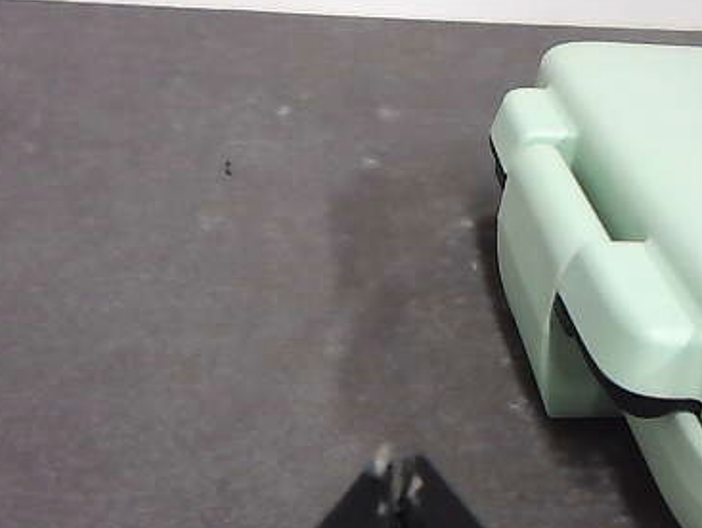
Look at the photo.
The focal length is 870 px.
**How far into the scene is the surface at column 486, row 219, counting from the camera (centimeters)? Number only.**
42.7

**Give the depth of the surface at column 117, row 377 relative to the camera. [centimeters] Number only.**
31.5

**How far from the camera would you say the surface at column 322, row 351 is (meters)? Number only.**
0.333

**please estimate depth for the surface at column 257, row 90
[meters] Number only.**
0.553

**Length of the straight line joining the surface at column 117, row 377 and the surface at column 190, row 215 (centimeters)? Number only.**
11.9

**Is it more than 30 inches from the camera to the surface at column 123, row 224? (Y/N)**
N

